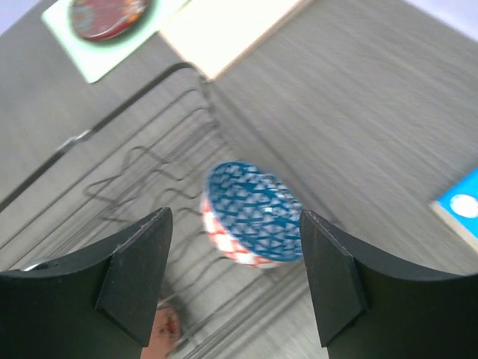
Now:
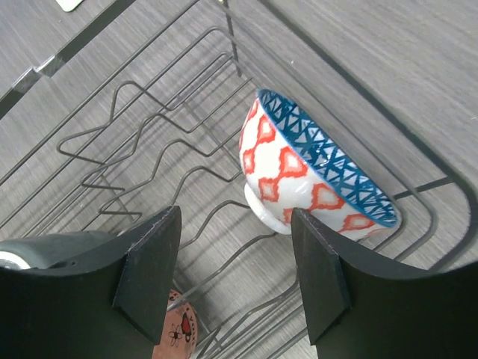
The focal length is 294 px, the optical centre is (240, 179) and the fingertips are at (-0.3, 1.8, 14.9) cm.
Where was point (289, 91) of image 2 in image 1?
[255, 150]
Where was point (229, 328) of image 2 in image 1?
[204, 330]
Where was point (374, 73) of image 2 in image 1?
[315, 140]
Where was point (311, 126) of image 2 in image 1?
[265, 178]
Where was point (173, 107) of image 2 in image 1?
[169, 160]
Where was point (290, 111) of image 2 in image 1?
[250, 169]
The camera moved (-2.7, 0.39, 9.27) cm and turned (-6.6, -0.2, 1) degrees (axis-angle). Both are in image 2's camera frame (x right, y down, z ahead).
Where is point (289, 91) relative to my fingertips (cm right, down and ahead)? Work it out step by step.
Match in image 1: (255, 150)
Lens distortion: small
Without the rotation = (255, 150) rotated by (6.6, 0.2, -1) degrees = (255, 115)
Shift in x = 255 − 289 = -34 px
Pixels from centre = 255 − 240 = 15 px
Depth = (focal length × move right − pixels from centre × move ahead) / shift = (294 × (-2.7) − 15 × 9.27) / (-34) = (-793.8 − 139.05) / (-34) = -932.85 / (-34) = 27.4 cm
Right of the camera = (x − centre x) × depth / focal length = (289 − 240) × 27.4 / 294 = 4.6 cm
Down from the camera = (y − centre y) × depth / focal length = (91 − 179) × 27.4 / 294 = -8.2 cm
From the fingertips = (right, down, depth) − fingertips = (4.6, -8.2, 27.4) − (-0.3, 1.8, 14.9) = (4.9, -10.0, 12.5) cm
Would the fingertips close on that exact spot? no
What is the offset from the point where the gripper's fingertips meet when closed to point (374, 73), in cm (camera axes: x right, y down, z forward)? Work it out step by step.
Match in image 1: (315, 140)
Lens distortion: small
Without the rotation = (315, 140) rotated by (6.6, 0.2, -1) degrees = (317, 103)
Shift in x = 317 − 374 = -57 px
Pixels from centre = 317 − 240 = 77 px
Depth = (focal length × move right − pixels from centre × move ahead) / shift = (294 × (-2.7) − 77 × 9.27) / (-57) = (-793.8 − 713.79) / (-57) = -1507.59 / (-57) = 26.4 cm
Right of the camera ≈ 12.3 cm
Down from the camera ≈ -9.6 cm
From the fingertips = (right, down, depth) − fingertips = (12.3, -9.6, 26.4) − (-0.3, 1.8, 14.9) = (12.6, -11.4, 11.5) cm
Would the fingertips close on that exact spot? no
